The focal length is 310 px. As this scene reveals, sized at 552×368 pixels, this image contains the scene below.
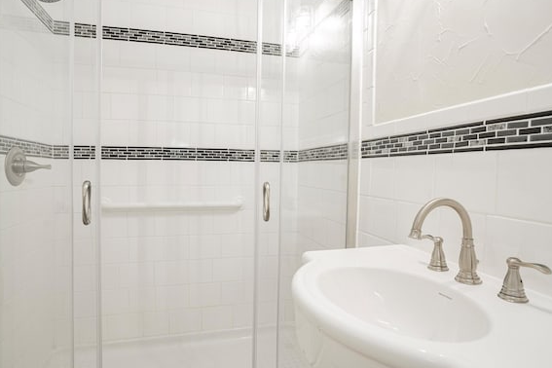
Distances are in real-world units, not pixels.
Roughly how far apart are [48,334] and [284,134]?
1113 millimetres

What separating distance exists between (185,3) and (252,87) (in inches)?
24.9

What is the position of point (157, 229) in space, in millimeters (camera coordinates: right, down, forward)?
(-731, 277, 1920)

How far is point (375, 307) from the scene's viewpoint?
834 millimetres

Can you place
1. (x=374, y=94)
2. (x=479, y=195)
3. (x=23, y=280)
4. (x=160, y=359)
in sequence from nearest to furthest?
(x=479, y=195) < (x=23, y=280) < (x=374, y=94) < (x=160, y=359)

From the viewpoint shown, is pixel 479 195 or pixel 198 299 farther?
pixel 198 299

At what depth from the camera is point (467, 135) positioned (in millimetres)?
814

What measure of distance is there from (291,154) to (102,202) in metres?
1.18

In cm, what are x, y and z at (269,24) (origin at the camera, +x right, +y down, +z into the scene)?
(-3, -68, 133)

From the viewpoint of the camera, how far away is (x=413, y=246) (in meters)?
1.02

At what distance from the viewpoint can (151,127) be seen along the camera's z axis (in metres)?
1.86

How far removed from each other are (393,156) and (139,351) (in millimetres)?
1783

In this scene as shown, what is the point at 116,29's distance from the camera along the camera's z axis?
5.84 feet

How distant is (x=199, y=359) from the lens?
183cm

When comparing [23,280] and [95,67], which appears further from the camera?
[95,67]

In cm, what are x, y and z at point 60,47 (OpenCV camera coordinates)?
(-74, -47, 105)

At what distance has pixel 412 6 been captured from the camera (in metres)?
1.03

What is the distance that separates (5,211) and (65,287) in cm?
37

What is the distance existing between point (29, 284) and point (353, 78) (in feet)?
4.60

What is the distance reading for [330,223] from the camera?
1397mm

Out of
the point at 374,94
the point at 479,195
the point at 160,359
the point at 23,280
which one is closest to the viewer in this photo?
the point at 479,195

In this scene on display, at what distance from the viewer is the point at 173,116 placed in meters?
1.91

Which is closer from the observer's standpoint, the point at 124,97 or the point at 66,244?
the point at 66,244
